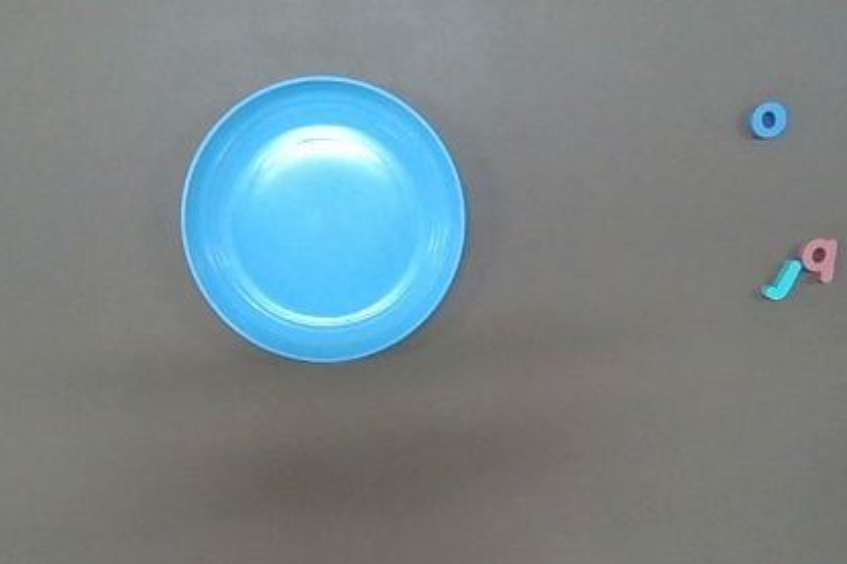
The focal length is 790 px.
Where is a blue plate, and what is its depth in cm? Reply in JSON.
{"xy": [324, 220], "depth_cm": 56.6}
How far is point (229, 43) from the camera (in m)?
0.55
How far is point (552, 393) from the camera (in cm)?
60.3
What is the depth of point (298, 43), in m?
0.55
